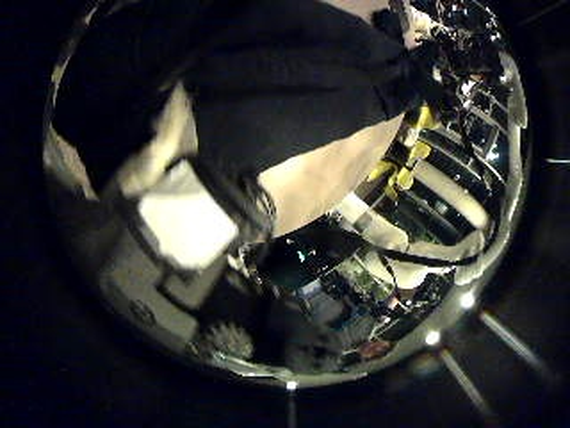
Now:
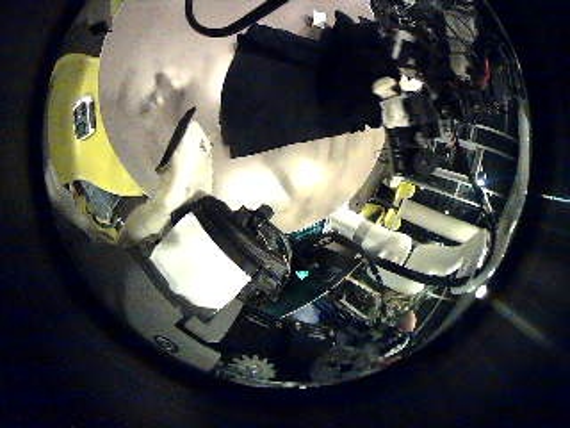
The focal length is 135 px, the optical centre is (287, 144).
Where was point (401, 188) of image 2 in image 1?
[416, 147]
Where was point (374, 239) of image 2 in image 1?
[375, 230]
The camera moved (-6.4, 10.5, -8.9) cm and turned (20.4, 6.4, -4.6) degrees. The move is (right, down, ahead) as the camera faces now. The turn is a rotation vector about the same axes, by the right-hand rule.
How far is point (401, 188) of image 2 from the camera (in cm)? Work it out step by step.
In image 1: (416, 147)
Lens distortion: too large to triangulate
Estimated depth ≈ 249.4 cm
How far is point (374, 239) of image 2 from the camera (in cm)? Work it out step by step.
In image 1: (375, 230)
Lens distortion: too large to triangulate
Estimated depth ≈ 32.5 cm
